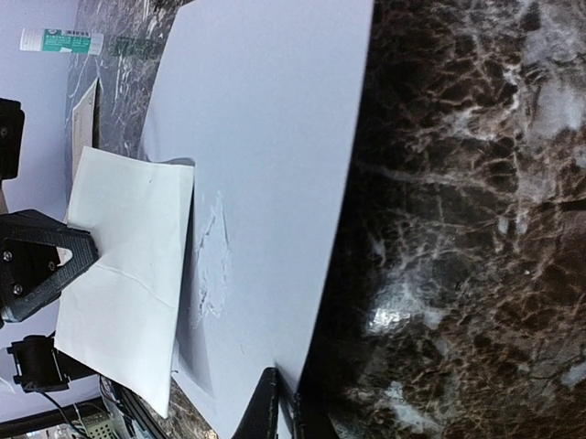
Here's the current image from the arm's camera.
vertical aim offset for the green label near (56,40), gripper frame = 0.153 m up
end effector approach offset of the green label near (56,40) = 0.206 m
